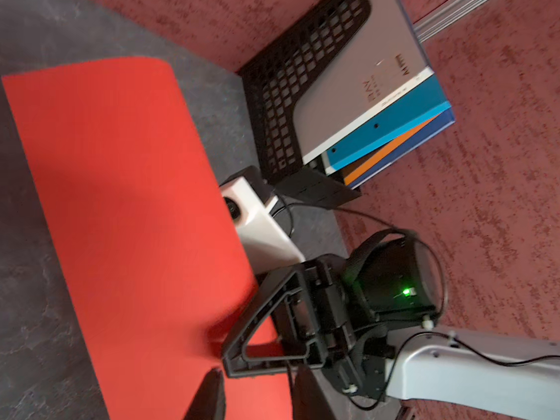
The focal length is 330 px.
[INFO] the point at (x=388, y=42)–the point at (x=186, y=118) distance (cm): 40
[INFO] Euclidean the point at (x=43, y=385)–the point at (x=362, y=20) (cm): 60
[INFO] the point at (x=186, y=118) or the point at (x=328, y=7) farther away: point at (x=328, y=7)
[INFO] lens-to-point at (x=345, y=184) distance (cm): 70
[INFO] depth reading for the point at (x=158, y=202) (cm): 19
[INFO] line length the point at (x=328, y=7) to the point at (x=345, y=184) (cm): 31
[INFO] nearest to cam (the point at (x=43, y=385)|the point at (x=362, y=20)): point at (x=43, y=385)
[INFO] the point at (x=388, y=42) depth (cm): 50
